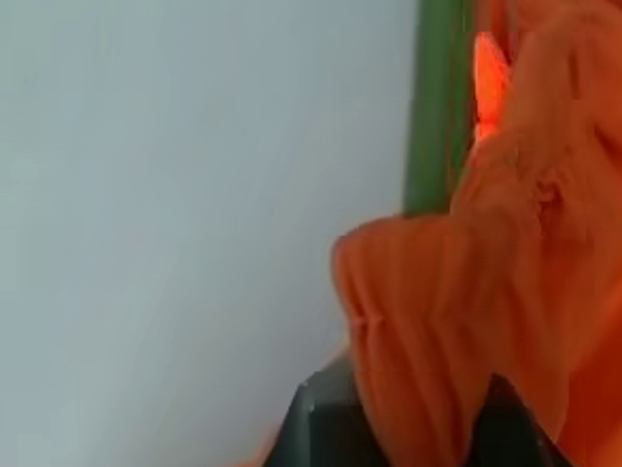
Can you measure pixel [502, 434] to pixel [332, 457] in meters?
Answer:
0.015
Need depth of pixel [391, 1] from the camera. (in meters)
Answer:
0.279
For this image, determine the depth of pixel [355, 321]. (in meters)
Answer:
0.070
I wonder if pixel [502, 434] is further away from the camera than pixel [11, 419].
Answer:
Nope.
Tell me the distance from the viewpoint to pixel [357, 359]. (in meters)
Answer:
0.070
